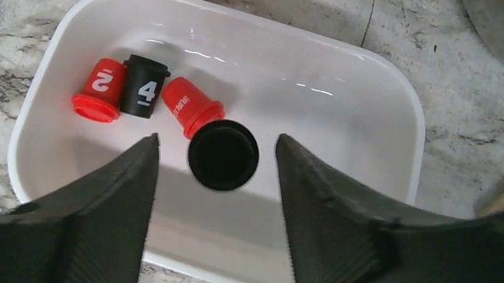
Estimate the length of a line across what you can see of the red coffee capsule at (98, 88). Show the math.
Real size ~ 4.6 cm
Edges: (94, 120), (102, 59)
Size in the image = sqrt((102 - 94)**2 + (120 - 59)**2) = 62 px
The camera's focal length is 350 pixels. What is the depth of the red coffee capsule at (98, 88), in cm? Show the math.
Depth = focal length * real size / size in the image = 350 * 4.6 / 62 = 26.0 cm
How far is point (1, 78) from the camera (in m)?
0.282
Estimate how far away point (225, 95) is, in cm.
28.0
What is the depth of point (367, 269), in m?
0.060
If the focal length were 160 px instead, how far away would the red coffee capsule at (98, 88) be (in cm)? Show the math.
Depth = focal length * real size / size in the image = 160 * 4.6 / 62 = 11.9 cm
